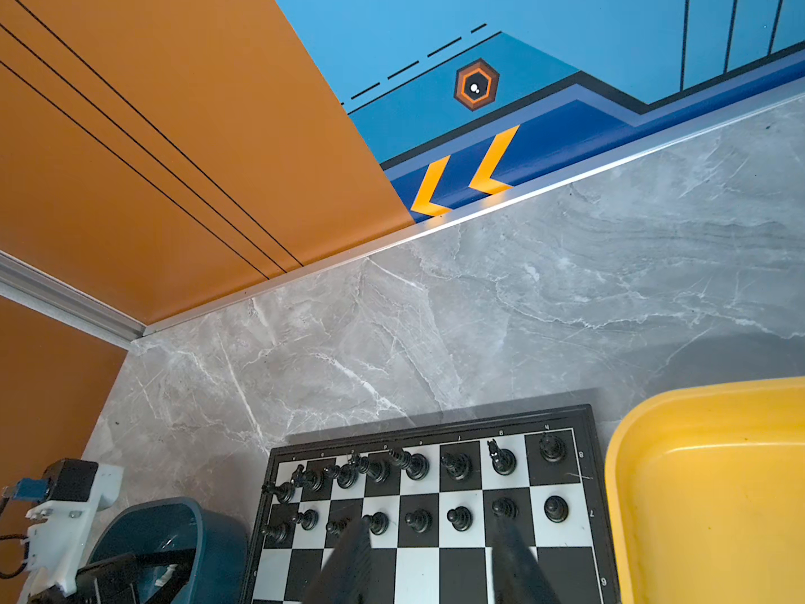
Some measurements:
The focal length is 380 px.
the yellow tray at (779, 391) left-right relation to gripper: right
the black pawns at (460, 518) lateral side relative to the gripper: right
remaining stroke from fingertips to the black pawns at (460, 518) (inches): 4.7
the yellow tray at (779, 391) offset from the jaw tips along pointing direction (inches): 3.9
